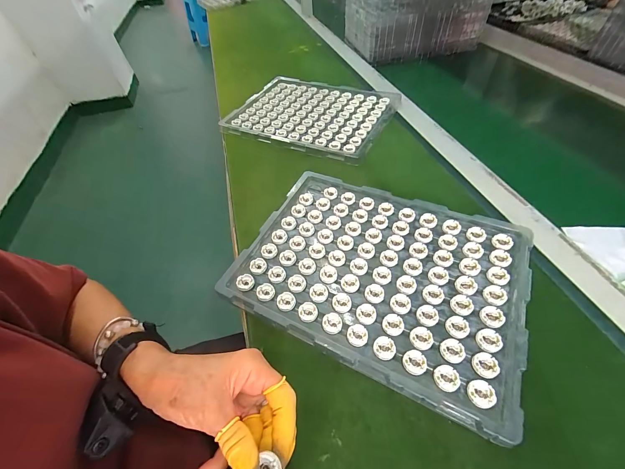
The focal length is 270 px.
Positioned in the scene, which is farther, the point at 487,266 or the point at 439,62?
the point at 439,62

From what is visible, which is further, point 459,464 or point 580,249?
point 580,249

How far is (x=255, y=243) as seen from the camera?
387 mm

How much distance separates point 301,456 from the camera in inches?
9.77

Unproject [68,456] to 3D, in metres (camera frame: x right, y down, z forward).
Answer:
(-0.183, 0.166, 0.200)

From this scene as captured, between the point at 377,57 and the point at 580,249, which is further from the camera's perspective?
the point at 377,57

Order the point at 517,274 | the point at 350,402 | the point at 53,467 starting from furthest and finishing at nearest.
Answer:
the point at 517,274
the point at 350,402
the point at 53,467

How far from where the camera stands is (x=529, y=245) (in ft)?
1.126

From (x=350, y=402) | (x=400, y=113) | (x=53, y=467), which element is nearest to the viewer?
(x=53, y=467)

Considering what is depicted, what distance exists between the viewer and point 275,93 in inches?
27.03

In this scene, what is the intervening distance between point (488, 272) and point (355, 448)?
0.248 metres

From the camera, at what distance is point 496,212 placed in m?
0.403

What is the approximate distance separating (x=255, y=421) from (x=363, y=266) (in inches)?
8.21

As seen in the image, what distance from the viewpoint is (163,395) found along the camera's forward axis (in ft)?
0.650

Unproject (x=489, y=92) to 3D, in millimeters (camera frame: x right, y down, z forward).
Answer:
(905, -727, 1363)

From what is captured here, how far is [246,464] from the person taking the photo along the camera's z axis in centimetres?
17.9

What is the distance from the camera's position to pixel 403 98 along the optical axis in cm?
62.5

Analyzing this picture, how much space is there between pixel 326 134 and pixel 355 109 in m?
0.114

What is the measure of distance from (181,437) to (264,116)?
601 mm

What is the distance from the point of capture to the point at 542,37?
0.839 metres

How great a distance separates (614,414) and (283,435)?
304mm

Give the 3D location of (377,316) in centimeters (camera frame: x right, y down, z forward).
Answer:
(7.7, 9.6, 31.2)

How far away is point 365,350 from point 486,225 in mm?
243
